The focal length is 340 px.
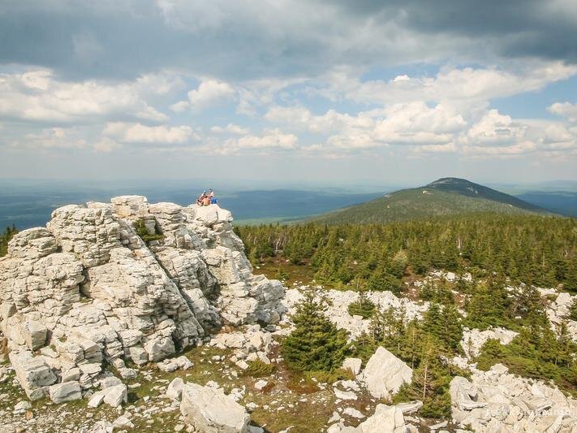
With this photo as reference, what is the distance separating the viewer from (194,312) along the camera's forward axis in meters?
31.3

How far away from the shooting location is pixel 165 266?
32435 millimetres

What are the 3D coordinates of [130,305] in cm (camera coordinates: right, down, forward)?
(-1260, 712, 2689)

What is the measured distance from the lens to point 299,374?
89.1ft

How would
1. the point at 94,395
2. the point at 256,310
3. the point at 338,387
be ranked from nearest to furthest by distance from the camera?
1. the point at 94,395
2. the point at 338,387
3. the point at 256,310

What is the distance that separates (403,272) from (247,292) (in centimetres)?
4245

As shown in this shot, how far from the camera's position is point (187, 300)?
3163 cm

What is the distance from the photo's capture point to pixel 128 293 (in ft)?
87.6

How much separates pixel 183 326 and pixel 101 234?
1061cm

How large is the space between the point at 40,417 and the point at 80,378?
9.62 ft

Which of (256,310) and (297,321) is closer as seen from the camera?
(297,321)

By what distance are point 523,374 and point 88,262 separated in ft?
129

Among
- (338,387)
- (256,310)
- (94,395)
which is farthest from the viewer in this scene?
(256,310)

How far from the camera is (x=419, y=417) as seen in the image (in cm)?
2134

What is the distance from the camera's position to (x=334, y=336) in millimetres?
29404

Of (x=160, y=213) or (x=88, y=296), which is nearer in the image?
(x=88, y=296)

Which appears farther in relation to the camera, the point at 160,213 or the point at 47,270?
the point at 160,213

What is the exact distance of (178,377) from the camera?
2381 centimetres

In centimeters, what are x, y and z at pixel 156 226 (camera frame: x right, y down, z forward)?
(-1390, 106, 3556)

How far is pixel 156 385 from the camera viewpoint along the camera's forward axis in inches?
903

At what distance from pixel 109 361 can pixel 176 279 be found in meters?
9.55

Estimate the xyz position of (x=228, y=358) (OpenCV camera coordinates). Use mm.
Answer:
(-4911, 11590, 27774)

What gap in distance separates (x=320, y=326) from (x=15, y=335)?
22978 mm
